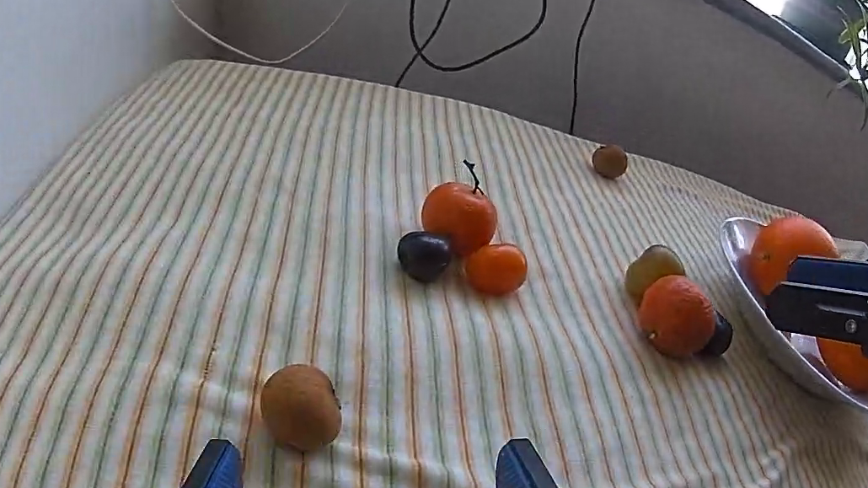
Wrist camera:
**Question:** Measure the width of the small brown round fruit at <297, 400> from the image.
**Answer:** 0.023 m

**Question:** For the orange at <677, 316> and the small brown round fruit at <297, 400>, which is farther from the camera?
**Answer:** the orange

